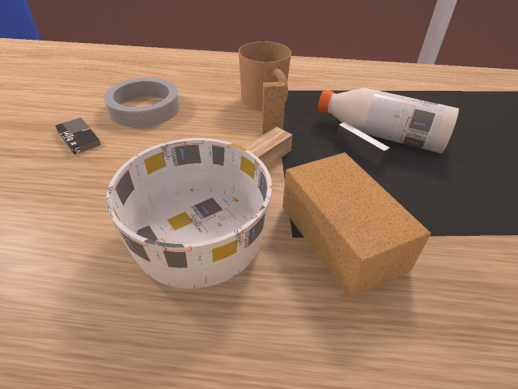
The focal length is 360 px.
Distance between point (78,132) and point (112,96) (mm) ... 76
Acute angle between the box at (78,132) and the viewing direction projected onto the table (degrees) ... 40
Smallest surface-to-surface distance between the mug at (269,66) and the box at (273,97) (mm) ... 20
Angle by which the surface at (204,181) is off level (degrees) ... 81
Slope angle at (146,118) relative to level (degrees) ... 90
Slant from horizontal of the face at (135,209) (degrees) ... 82
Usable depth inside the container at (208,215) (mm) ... 61
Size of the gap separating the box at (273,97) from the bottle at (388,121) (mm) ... 51
